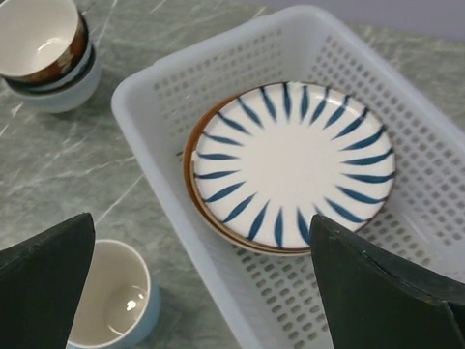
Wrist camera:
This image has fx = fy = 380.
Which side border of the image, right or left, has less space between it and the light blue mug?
left
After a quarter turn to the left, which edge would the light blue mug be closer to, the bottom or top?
bottom
